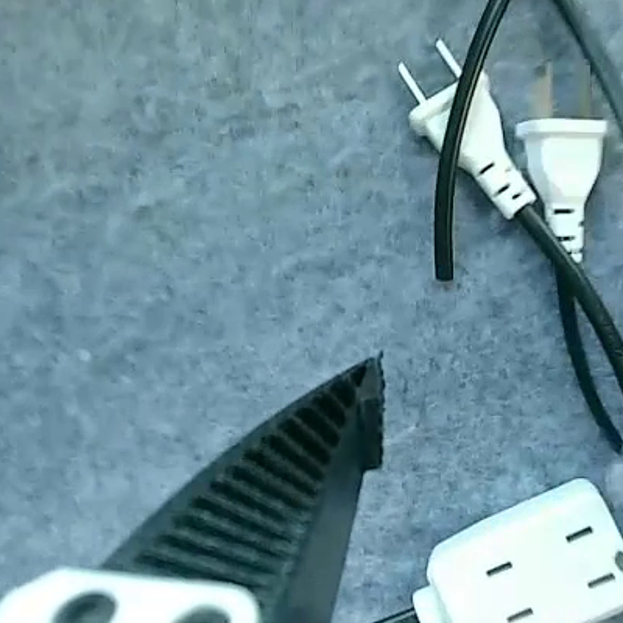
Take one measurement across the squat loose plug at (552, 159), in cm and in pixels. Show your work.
True size ≈ 1.9 cm
Endpoints: (526, 154), (598, 170)
Size in pixels = √((598 − 526)² + (170 − 154)²) = 74 px
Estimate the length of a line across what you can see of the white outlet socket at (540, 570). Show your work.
True size ≈ 5.6 cm
Endpoints: (420, 622), (620, 536)
Size in pixels = √((620 − 420)² + (622 − 536)²) = 218 px
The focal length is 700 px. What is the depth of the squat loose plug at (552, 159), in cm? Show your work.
Depth = focal length × true size / size in pixels = 700 × 1.9 / 74 = 18.0 cm
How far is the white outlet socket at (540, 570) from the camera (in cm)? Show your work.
Depth = focal length × true size / size in pixels = 700 × 5.6 / 218 = 18.0 cm
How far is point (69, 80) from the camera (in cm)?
21.2
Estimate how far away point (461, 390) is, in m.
0.195
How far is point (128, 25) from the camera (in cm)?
20.9
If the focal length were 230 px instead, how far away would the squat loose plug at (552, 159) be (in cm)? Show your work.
Depth = focal length × true size / size in pixels = 230 × 1.9 / 74 = 5.9 cm
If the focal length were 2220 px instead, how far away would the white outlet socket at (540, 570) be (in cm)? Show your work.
Depth = focal length × true size / size in pixels = 2220 × 5.6 / 218 = 57.0 cm
